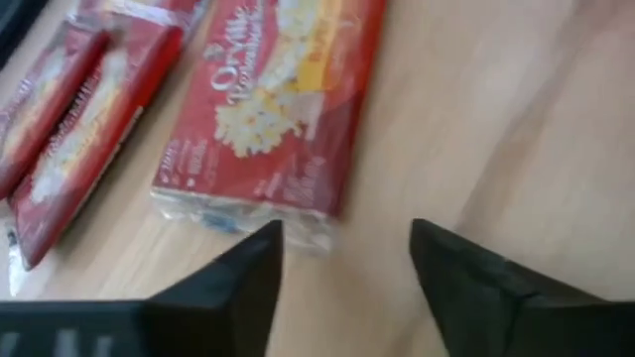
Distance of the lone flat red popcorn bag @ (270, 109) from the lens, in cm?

14.1 cm

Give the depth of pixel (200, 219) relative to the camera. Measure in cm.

15.1 cm

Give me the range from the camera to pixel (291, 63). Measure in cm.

14.4 cm

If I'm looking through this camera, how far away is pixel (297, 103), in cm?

13.6 cm

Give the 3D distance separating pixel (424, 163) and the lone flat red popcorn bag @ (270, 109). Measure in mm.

69 mm

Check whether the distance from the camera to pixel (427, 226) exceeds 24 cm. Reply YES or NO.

NO

